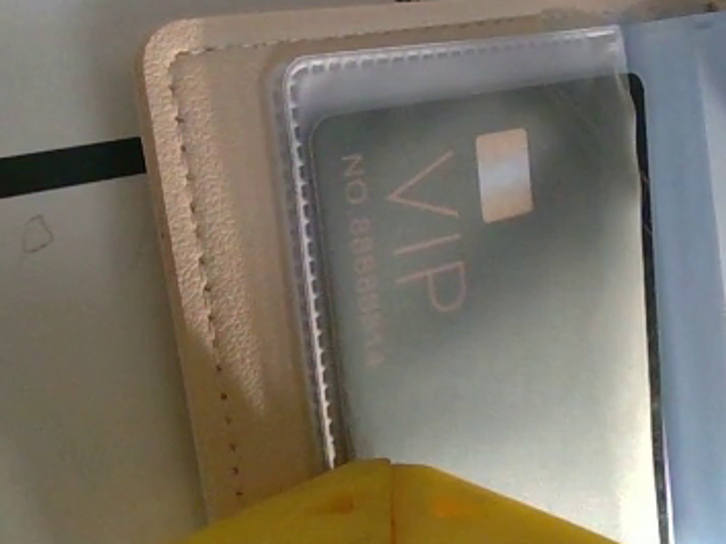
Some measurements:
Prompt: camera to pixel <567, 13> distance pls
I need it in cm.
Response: Looks like 11.6 centimetres.

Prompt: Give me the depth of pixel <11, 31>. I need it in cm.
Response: 7.9 centimetres or so.

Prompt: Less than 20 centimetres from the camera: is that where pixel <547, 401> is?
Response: yep

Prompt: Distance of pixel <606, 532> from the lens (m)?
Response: About 0.124 metres from the camera.

